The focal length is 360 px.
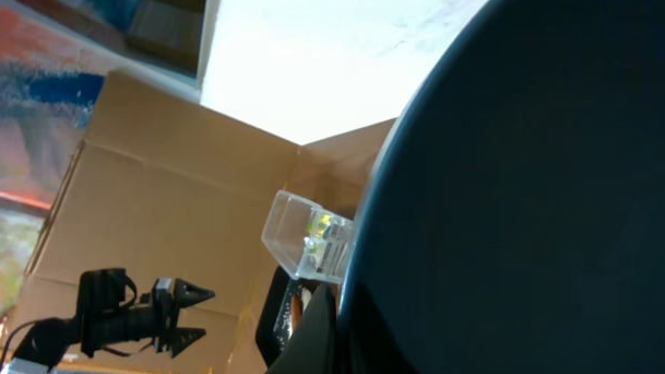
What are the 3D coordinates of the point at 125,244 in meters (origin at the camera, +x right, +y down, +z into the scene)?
(-0.609, 0.169, 1.039)

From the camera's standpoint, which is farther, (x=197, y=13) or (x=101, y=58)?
(x=101, y=58)

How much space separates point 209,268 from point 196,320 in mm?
166

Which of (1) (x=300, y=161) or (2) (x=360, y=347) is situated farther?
(1) (x=300, y=161)

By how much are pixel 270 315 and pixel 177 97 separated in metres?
0.717

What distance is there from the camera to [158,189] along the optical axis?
1.078m

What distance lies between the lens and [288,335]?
769 millimetres

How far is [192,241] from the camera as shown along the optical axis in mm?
1111

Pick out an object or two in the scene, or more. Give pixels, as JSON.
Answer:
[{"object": "bowl", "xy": [534, 196]}]

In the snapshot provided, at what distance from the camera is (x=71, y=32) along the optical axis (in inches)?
38.56

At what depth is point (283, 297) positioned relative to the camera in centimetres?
87.1

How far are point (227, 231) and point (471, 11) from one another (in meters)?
0.994

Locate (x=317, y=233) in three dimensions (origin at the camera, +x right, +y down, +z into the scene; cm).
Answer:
(-2.6, 8.1, 62.1)

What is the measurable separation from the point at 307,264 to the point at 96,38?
928 millimetres

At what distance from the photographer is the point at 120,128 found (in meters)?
1.040

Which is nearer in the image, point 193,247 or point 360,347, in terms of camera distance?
point 360,347

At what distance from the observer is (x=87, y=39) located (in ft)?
3.295

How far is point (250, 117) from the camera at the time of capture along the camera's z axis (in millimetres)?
1094
